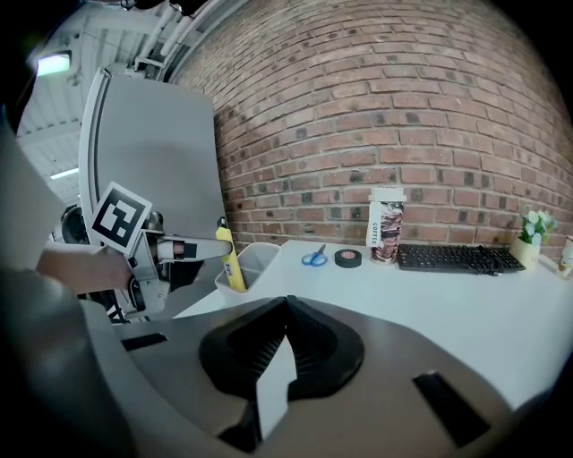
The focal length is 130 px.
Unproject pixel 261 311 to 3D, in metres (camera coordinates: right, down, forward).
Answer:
(-0.017, 0.054, 0.080)

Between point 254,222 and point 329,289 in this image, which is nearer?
point 329,289

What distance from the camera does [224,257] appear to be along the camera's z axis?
0.212m

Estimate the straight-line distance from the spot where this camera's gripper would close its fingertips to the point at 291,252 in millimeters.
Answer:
339

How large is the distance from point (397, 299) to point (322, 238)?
32.1 cm

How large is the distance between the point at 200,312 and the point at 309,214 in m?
0.435

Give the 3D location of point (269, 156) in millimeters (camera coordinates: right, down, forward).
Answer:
(-68, -291, 494)

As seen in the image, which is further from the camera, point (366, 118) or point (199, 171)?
point (199, 171)

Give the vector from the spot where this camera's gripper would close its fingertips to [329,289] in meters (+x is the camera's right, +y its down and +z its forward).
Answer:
(0.096, 0.072, 0.154)

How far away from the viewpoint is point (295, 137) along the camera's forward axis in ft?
1.390

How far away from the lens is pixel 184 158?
42.2cm

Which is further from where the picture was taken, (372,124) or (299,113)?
(299,113)

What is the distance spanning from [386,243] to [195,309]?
0.445 m

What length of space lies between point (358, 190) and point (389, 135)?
0.628ft

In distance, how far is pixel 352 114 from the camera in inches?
12.47

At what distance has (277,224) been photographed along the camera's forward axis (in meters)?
0.571

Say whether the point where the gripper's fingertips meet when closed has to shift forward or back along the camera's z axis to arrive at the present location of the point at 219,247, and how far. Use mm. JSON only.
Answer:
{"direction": "forward", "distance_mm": 83}

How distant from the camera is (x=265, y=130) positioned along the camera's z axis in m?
0.467

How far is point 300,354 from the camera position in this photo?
3.10 inches

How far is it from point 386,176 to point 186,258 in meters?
0.501

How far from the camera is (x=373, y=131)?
0.306 m

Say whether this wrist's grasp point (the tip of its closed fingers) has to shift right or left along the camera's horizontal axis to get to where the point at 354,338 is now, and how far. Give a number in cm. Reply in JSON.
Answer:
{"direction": "right", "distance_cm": 3.9}

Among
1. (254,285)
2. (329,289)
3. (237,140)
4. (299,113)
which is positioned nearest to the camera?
(254,285)

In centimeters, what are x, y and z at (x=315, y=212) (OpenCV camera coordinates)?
(10.2, -6.1, 47.5)

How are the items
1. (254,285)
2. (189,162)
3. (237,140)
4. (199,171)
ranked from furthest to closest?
(237,140) > (199,171) > (189,162) > (254,285)

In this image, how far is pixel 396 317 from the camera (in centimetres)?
16.1

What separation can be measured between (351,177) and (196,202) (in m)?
0.585
